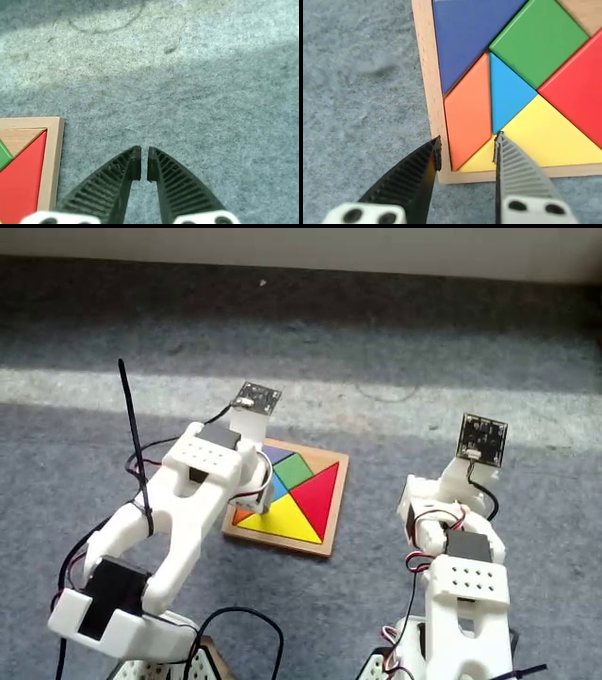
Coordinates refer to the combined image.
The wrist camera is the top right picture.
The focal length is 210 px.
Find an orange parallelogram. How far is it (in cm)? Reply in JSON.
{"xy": [466, 112], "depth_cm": 12.0}
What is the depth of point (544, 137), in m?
0.124
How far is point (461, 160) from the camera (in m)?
0.132
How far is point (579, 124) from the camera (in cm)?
12.0
